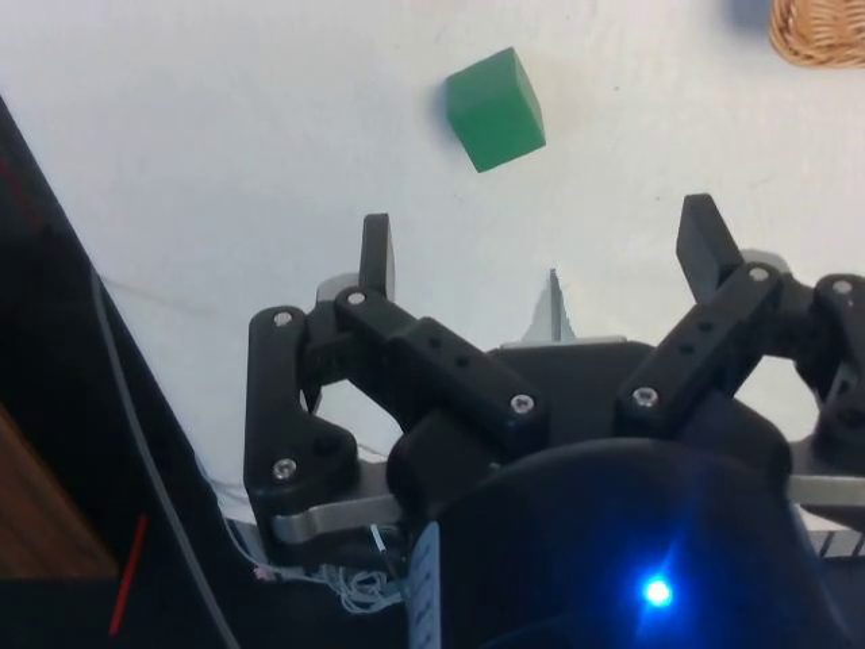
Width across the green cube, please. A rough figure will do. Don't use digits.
six centimetres
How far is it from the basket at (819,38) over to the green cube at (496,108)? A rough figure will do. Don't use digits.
nineteen centimetres
